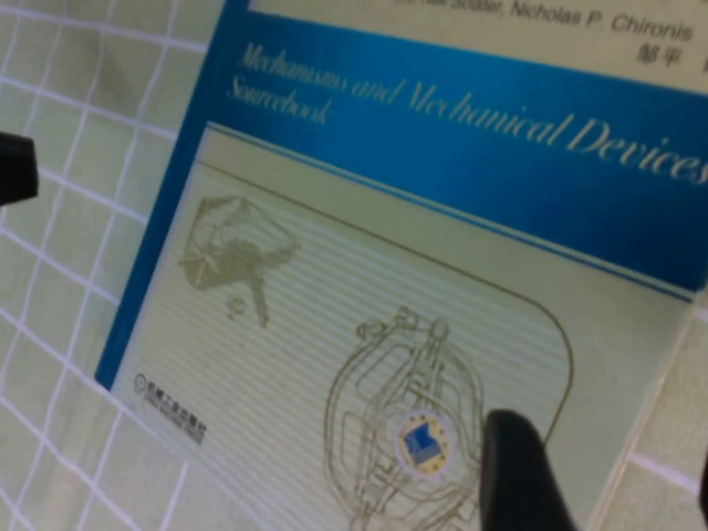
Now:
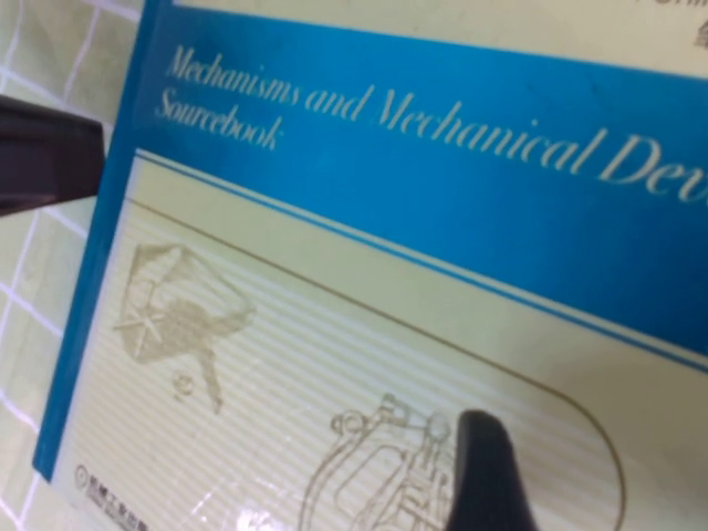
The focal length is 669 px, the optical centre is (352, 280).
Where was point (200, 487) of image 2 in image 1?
[246, 385]
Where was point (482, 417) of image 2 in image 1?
on the gripper
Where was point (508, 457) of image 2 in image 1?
on the gripper
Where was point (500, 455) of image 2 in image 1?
on the gripper
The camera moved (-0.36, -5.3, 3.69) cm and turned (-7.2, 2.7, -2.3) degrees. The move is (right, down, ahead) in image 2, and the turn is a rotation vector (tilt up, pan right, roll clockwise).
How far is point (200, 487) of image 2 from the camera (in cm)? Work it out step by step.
Same point in image 1: (246, 385)
Lens distortion: small
Corrected for the turn = (246, 385) rotated by (7.2, -2.7, 2.3) degrees = (212, 296)
Shift in y = 296 − 487 = -191 px
Pixels from centre = 296 − 280 = 16 px
Depth = (focal length × move down − pixels from centre × move ahead) / shift = (669 × (-5.3) − 16 × 3.69) / (-191) = (-3545.7 − 59.04) / (-191) = -3604.74 / (-191) = 18.9 cm
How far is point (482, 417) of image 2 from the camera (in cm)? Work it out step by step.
Same point in image 1: it moves with the camera, so can't triangulate
Depth by eye ≈ 11.2 cm
